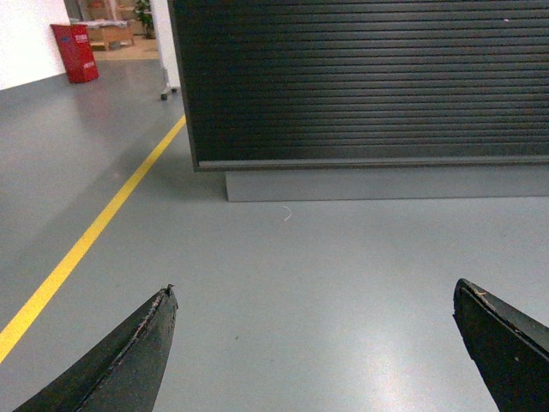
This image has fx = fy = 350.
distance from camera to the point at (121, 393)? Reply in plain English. Maybe 7.3 centimetres.
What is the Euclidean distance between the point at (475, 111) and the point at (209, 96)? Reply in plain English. Roughly 82.8 centimetres in a straight line.
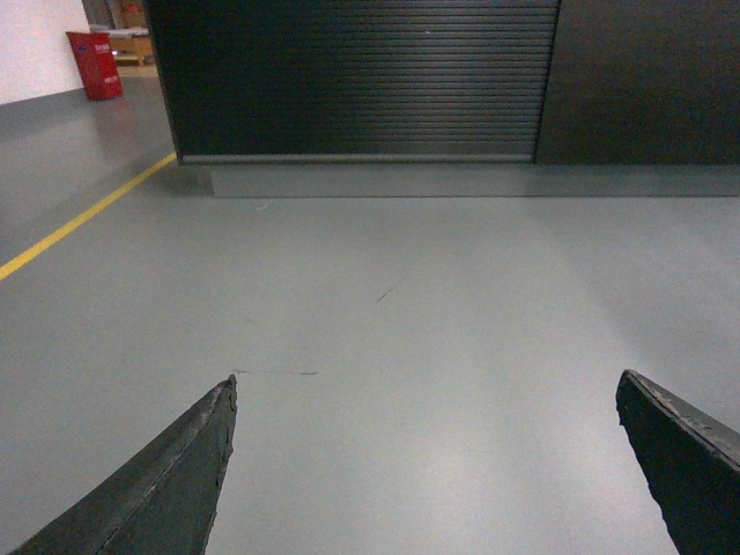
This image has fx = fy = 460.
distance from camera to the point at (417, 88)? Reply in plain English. Maybe 160.2 centimetres.
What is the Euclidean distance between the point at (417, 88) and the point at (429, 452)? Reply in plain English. Roughly 126.0 centimetres in a straight line.
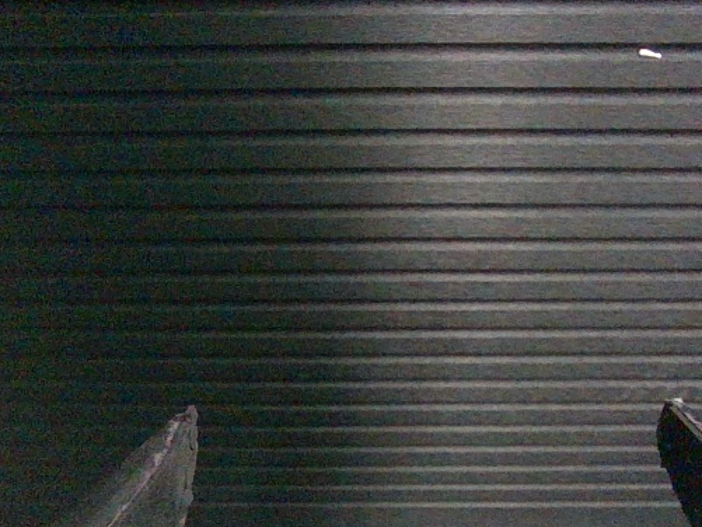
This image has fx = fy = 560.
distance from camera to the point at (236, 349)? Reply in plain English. Maybe 40.1 centimetres.
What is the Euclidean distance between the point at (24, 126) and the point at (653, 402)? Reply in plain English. Roughly 47.3 centimetres in a straight line.
